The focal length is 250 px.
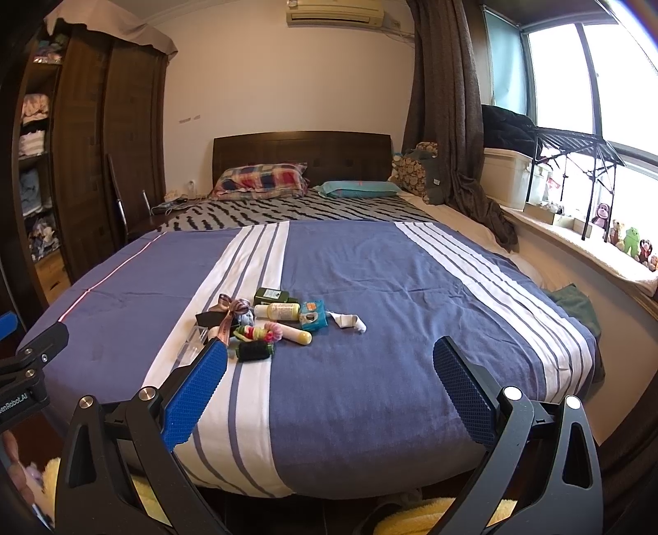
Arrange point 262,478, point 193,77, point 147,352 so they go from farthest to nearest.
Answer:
point 193,77 → point 147,352 → point 262,478

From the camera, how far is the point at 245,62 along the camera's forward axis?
1532 millimetres

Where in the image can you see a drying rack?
[576,148]

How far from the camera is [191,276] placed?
1.987 ft

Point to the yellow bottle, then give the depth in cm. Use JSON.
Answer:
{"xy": [282, 311], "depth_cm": 43.9}

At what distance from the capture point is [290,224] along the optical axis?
3.397 ft

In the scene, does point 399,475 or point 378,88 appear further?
point 378,88

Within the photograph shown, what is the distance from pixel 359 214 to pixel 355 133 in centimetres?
102.9

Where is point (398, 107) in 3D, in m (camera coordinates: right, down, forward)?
(0.605, -1.413, 1.800)

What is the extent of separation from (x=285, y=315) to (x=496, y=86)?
205.4 centimetres

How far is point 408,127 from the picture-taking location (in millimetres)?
1850

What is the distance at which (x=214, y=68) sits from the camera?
151.2 centimetres

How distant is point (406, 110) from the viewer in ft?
5.949

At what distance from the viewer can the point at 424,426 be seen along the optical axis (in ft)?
0.870

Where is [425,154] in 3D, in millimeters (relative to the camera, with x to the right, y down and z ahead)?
(700, -845, 1612)

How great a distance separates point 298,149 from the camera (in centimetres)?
186.7

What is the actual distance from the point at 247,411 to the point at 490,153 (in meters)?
1.608

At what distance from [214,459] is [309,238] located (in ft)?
2.380

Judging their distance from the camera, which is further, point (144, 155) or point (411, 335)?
point (144, 155)
